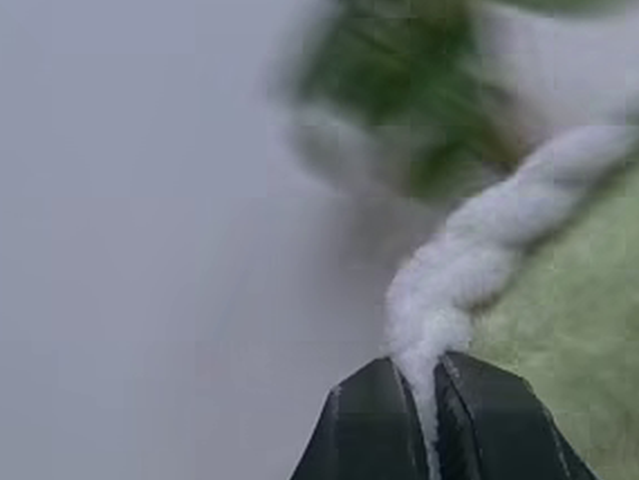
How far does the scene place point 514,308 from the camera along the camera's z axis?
0.104m

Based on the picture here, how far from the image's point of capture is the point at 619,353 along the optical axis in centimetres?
10.5

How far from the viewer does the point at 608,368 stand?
105 millimetres

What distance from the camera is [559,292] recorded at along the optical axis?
107 mm

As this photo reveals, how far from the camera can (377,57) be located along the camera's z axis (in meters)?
0.354

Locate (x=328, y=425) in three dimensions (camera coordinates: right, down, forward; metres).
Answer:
(0.001, 0.018, 0.084)

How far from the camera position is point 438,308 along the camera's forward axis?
0.095m

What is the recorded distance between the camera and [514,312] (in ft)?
0.342

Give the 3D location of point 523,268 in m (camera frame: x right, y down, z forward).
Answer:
(0.024, 0.003, 0.106)

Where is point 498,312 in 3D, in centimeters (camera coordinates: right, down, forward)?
(2.1, 0.9, 10.2)

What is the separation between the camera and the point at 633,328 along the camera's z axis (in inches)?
4.10

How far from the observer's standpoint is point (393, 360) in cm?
9.7
